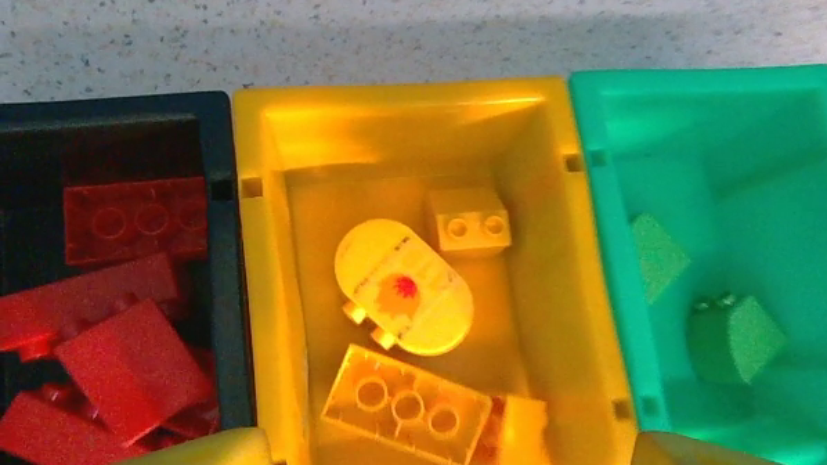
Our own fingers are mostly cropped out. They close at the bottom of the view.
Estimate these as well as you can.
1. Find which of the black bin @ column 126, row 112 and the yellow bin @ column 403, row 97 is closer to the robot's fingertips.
the yellow bin
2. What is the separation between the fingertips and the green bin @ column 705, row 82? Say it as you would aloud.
one hundred eighty-eight millimetres
